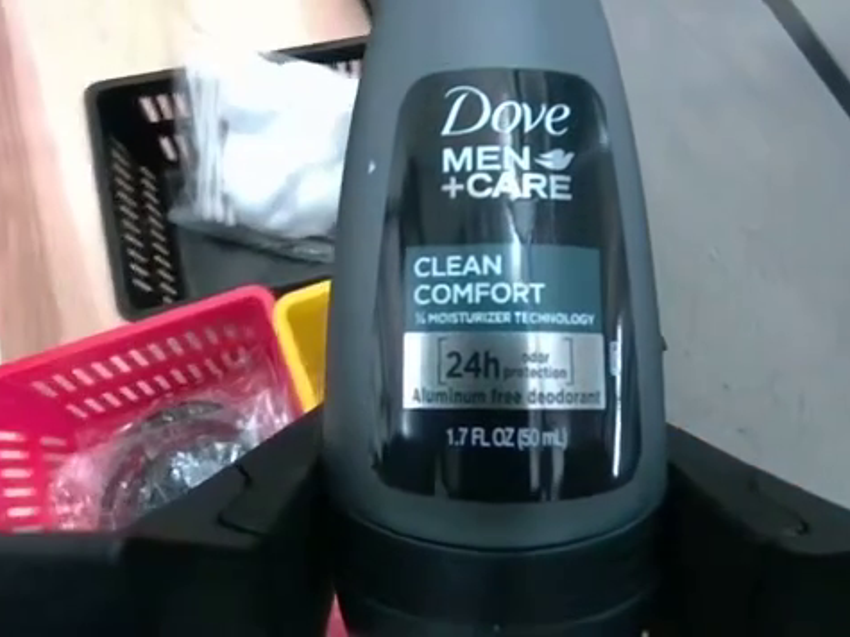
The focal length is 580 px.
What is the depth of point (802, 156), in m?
1.52
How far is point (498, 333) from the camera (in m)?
0.07
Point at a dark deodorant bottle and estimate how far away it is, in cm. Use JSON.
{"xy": [498, 457], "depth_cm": 6.9}
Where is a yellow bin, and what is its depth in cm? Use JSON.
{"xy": [303, 306], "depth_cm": 22.2}
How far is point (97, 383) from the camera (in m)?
0.23
